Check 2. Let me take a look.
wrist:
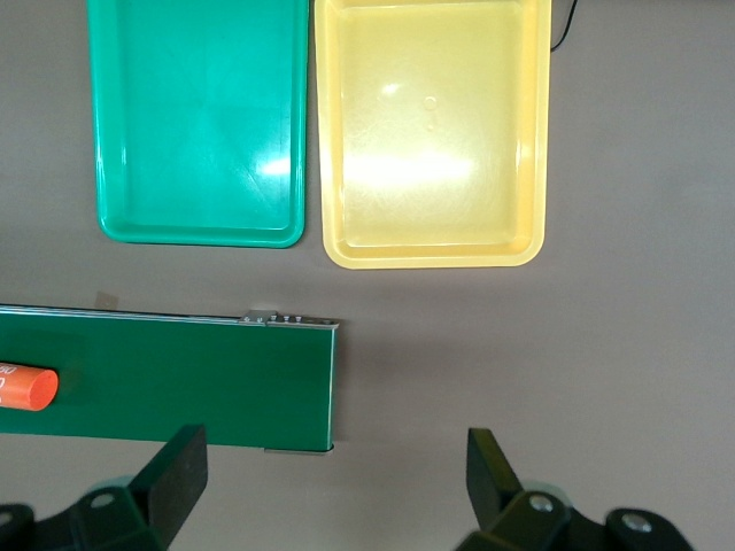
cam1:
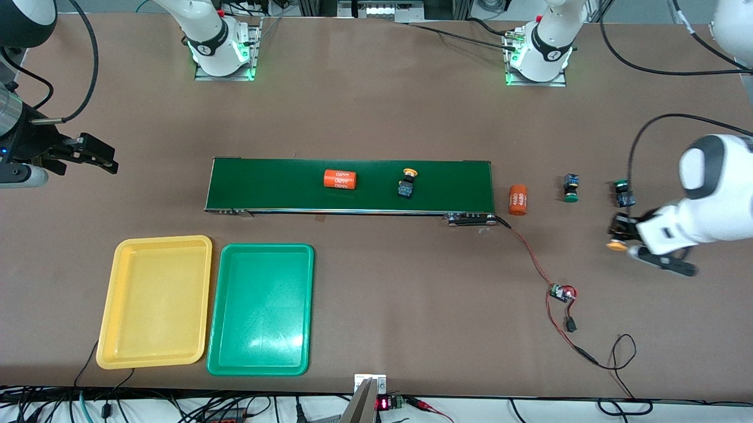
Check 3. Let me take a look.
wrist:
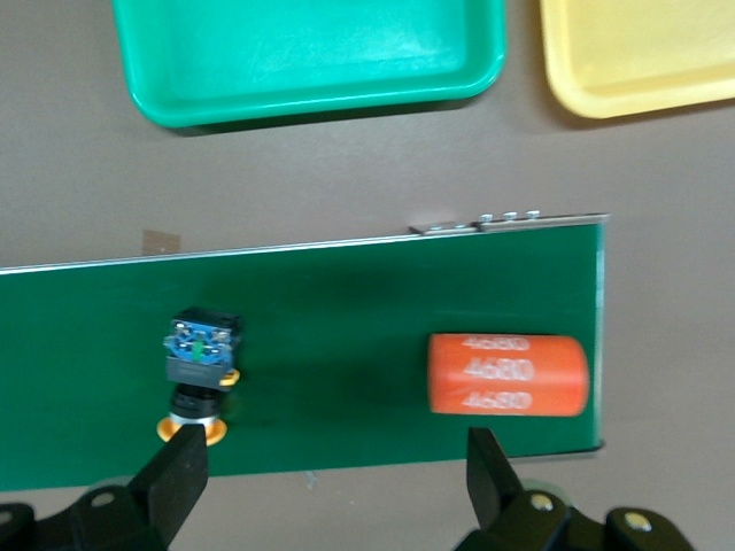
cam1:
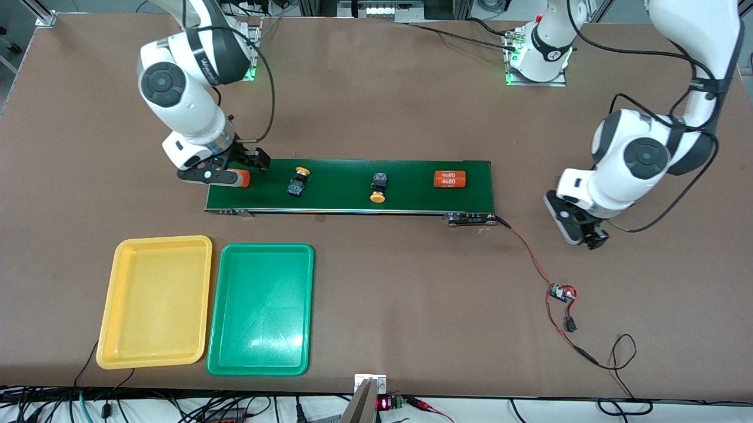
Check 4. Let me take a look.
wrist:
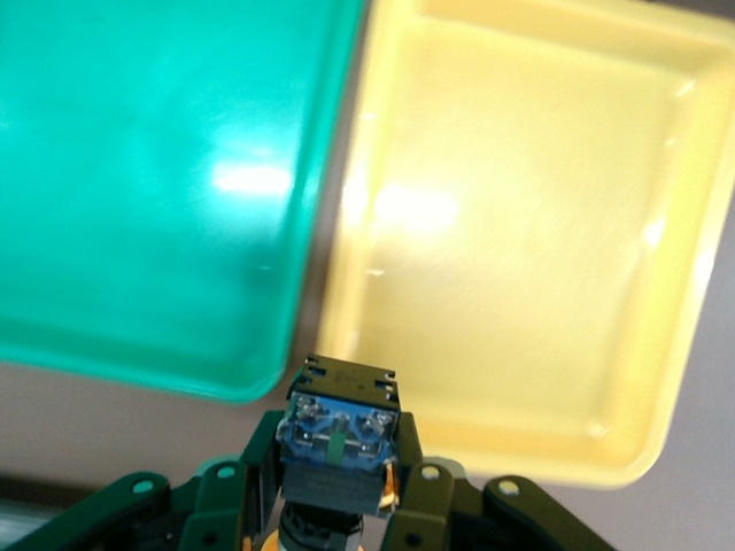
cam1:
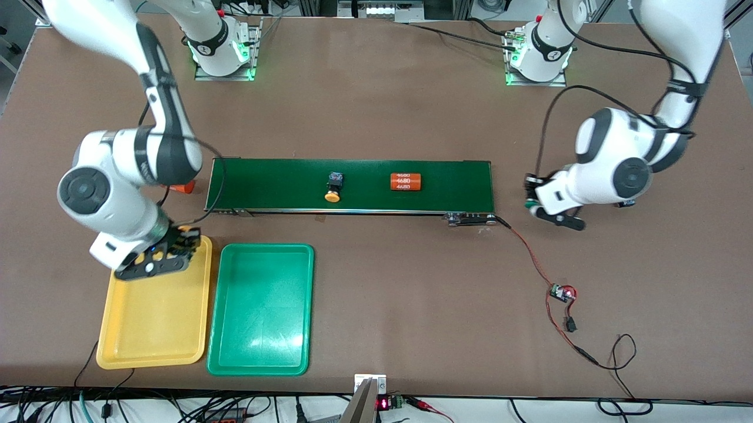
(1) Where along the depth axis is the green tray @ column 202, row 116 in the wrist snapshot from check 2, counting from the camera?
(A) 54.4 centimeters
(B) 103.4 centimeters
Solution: A
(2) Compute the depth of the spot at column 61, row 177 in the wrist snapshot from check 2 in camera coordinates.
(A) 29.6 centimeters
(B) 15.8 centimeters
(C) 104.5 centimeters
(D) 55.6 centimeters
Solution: D
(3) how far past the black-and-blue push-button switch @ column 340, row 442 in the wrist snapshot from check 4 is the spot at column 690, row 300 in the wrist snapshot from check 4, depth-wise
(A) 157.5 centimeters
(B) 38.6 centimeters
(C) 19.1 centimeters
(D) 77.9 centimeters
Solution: C
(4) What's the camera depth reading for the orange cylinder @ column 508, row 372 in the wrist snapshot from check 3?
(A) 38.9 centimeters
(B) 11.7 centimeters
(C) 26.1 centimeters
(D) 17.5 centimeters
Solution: C
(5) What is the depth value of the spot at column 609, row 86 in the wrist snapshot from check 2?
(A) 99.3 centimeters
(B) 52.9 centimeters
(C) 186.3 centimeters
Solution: B
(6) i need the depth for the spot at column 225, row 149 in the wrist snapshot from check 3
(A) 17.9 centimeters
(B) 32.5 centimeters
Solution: B
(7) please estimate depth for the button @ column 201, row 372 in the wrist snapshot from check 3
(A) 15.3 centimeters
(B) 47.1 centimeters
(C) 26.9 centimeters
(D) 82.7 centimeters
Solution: C
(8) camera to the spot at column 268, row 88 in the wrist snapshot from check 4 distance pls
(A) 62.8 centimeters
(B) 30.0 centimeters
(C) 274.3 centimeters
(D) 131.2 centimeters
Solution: B
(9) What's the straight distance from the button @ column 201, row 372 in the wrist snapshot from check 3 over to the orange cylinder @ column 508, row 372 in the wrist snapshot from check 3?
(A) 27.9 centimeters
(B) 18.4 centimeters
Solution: B
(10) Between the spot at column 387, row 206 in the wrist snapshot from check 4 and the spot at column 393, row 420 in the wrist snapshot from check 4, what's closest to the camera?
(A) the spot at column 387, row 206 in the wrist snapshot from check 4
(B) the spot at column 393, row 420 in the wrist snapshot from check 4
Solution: B
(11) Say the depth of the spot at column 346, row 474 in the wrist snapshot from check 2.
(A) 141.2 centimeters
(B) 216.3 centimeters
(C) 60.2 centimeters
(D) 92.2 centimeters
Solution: C
